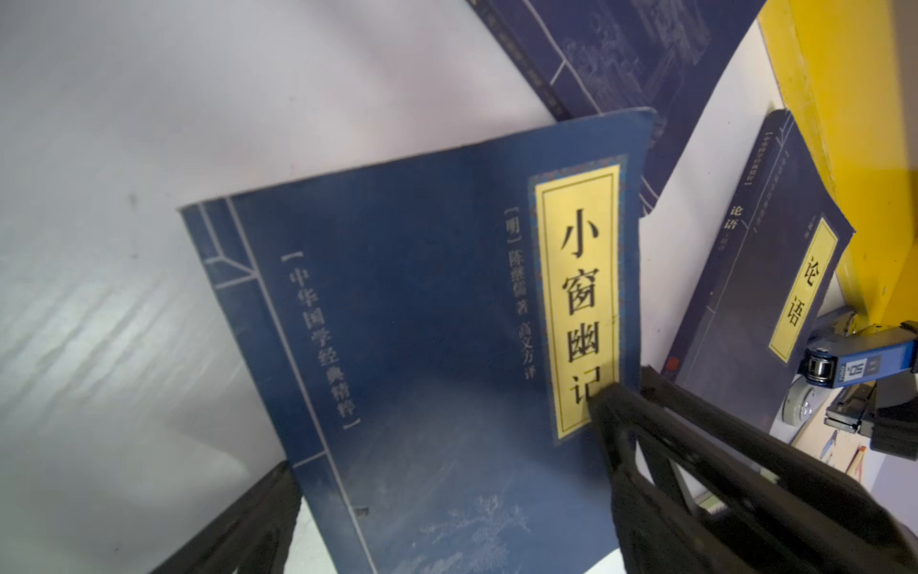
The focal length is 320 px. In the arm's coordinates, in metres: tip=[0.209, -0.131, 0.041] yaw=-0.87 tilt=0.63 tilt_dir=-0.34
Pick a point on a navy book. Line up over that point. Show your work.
Navy book: at (785, 234)
Spot straight below the gripper: (430, 447)
Error right in the picture ≈ 0.253 m
Error up in the picture ≈ 0.066 m
Picture right, in the arm's axes = (cos(yaw), sin(yaw)) = (cos(-0.87), sin(-0.87)) = (0.645, -0.764)
Picture up, in the arm's axes = (-sin(yaw), cos(yaw)) = (0.764, 0.645)
Move = error right × picture right + error up × picture up = 0.253 × (0.645, -0.764) + 0.066 × (0.764, 0.645) = (0.214, -0.151) m
New position = tip + move = (0.209, -0.131) + (0.214, -0.151) = (0.423, -0.282) m
Length of the move = √(0.214² + (-0.151)²) = 0.262 m
Lined up to begin with (within 0.02 m)? 0.262 ≥ 0.02, so no
